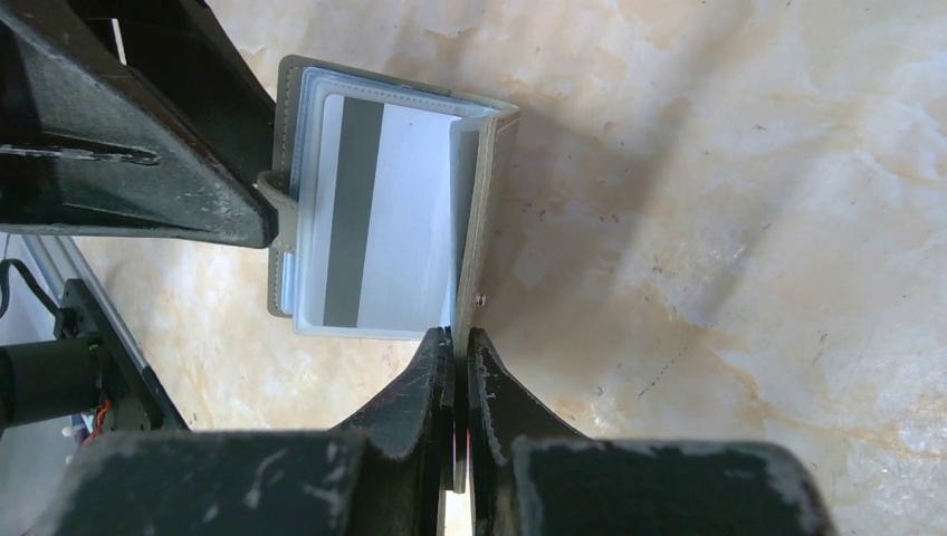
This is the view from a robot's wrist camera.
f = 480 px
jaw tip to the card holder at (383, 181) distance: 5.5cm
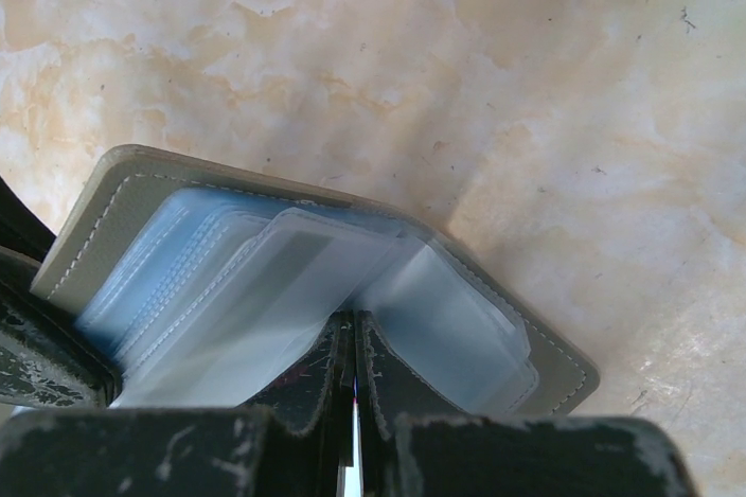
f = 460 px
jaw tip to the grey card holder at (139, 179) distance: 8.7cm
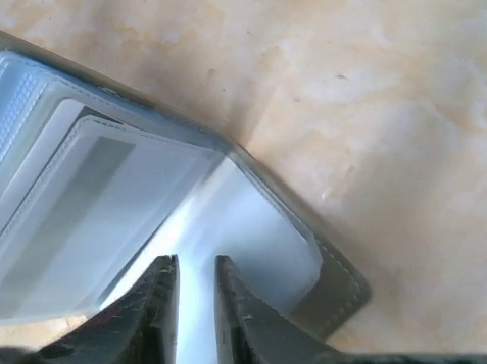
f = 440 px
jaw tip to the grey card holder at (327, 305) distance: 4.6cm
